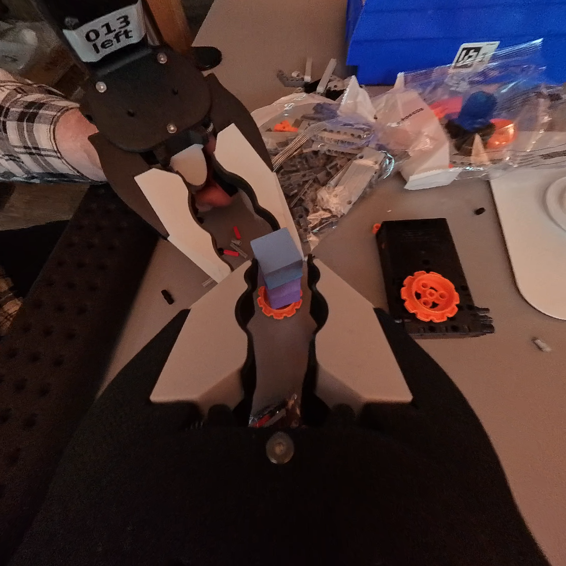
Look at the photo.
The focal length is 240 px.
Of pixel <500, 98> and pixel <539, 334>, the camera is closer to pixel <539, 334>.
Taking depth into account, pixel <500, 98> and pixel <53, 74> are 254 centimeters apart.
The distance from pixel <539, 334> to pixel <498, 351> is 4 centimeters.
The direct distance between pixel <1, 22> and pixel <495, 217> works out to 317 centimeters.
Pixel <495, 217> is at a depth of 24 centimeters.
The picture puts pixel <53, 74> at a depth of 160 centimeters.
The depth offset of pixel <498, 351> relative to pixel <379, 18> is -7 centimeters.
